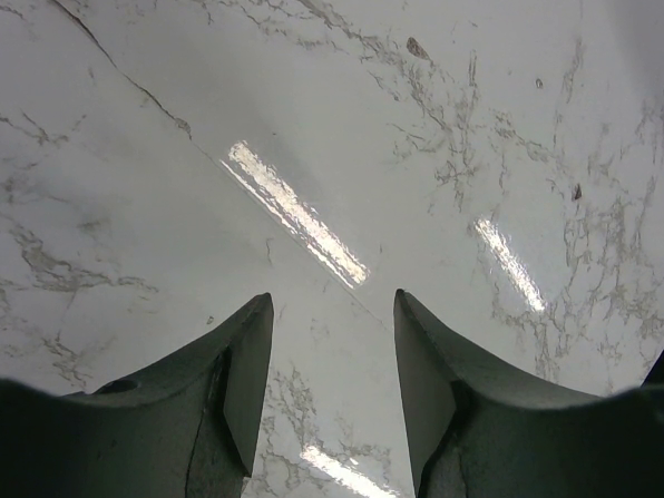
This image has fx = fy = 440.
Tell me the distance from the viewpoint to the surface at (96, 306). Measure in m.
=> 0.172 m
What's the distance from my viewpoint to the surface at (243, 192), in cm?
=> 19.1 cm
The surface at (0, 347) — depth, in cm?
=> 15.9 cm
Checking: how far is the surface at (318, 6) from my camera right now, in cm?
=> 19.0 cm
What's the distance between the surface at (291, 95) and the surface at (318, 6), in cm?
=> 4.1 cm
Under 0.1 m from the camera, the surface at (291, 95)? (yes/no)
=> no
